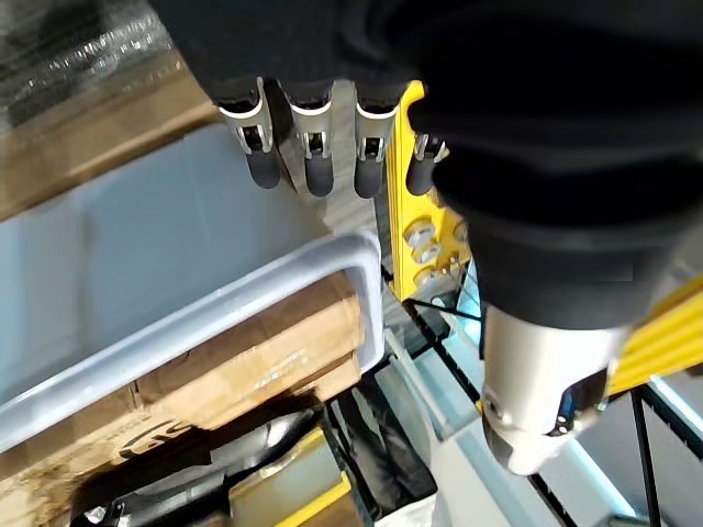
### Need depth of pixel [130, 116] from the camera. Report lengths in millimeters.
About 444 mm.

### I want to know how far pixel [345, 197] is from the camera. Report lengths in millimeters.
About 911 mm.

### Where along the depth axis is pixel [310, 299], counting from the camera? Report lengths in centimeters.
About 31.3 cm.

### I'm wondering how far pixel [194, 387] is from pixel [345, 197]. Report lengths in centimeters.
About 69.8 cm.

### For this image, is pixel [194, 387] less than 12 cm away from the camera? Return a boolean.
False

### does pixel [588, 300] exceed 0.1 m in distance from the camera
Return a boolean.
False

